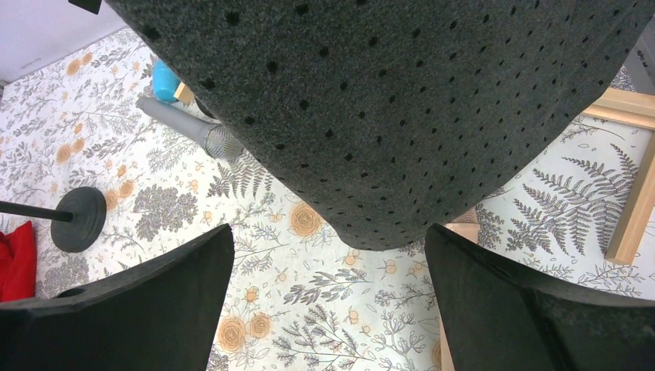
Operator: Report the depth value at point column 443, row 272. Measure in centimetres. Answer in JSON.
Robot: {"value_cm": 12.5}
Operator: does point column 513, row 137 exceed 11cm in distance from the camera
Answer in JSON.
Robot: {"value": true}
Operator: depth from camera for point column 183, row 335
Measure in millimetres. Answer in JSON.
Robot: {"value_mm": 99}
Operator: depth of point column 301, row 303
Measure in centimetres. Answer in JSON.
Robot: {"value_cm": 39.5}
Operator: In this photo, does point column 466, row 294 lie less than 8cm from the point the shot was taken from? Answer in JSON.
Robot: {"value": false}
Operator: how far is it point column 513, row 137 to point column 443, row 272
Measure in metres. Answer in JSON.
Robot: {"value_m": 0.184}
